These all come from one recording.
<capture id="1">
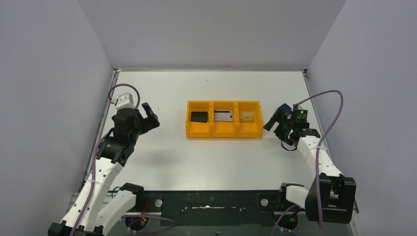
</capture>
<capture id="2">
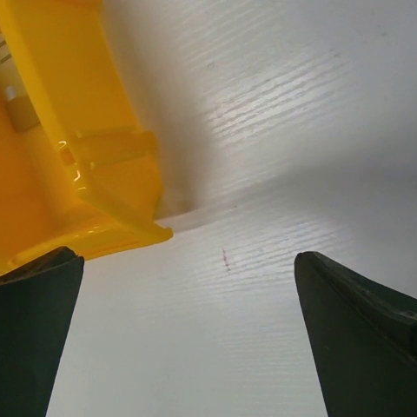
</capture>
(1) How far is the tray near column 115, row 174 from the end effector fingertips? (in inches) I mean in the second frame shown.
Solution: Roughly 2.3 inches
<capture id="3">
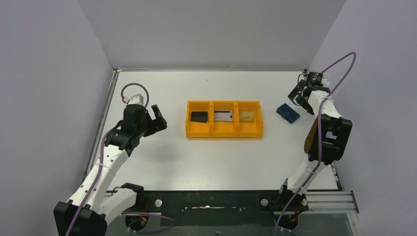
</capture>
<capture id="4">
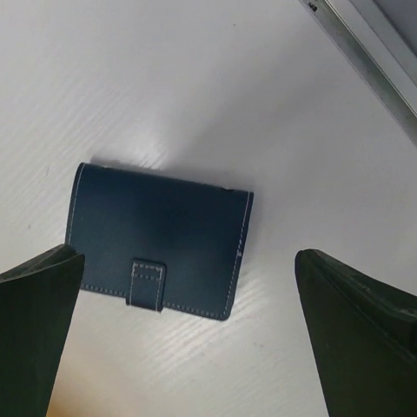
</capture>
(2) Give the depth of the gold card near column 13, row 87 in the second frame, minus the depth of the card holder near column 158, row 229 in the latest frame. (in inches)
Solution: 1.3 inches
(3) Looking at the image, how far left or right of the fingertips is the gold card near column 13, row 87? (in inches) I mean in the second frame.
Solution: Left by 4.7 inches
